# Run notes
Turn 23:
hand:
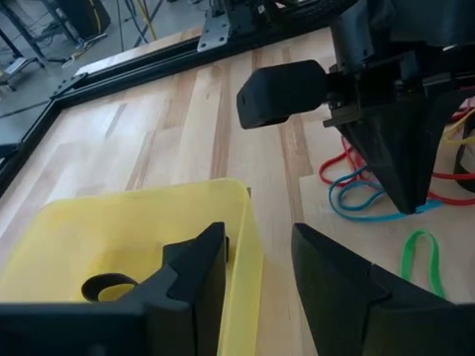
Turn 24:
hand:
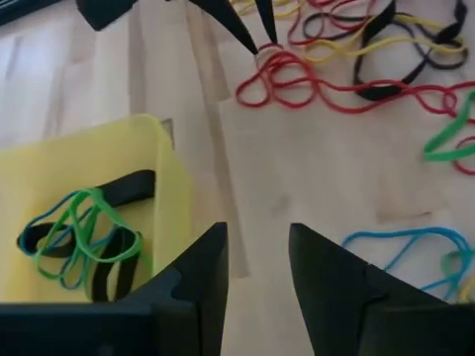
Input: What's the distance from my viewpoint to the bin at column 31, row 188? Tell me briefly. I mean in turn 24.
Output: Roughly 271 mm.
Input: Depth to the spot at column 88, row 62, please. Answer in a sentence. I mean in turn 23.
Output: That's 3266 mm.
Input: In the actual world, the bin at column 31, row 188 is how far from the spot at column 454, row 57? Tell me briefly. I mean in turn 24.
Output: About 358 mm.
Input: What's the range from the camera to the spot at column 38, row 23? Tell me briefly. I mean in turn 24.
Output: Somewhere near 434 mm.
